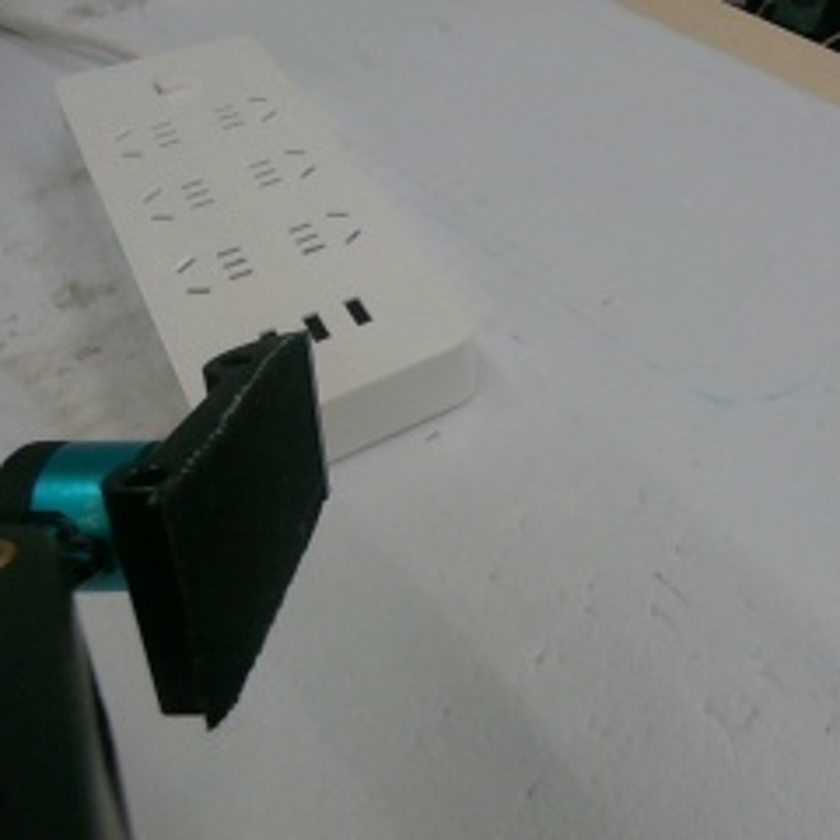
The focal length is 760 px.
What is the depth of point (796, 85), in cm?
39.6
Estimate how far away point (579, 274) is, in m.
0.30
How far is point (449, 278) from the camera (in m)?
0.29
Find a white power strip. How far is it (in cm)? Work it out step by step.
Pixel: (267, 243)
Edge pixels: (144, 294), (371, 193)
Apparent size = √((371 − 144)² + (294 − 193)²) = 248 px
Physical size ≈ 8.4 cm
Depth = focal length × physical size ÷ apparent size = 760 × 8.4 ÷ 248 = 25.7 cm
